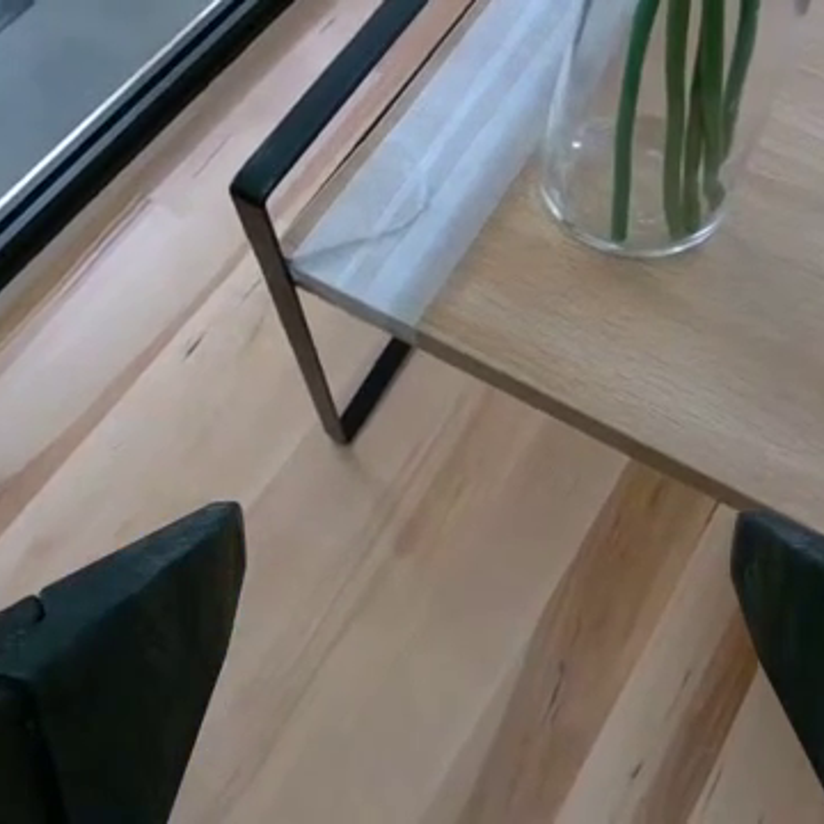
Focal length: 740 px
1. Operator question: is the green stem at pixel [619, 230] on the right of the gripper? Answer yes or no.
yes
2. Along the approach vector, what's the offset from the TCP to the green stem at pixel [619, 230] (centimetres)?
12.7 centimetres
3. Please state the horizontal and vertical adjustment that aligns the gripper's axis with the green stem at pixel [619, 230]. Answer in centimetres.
right: 4.4 centimetres / up: 3.3 centimetres
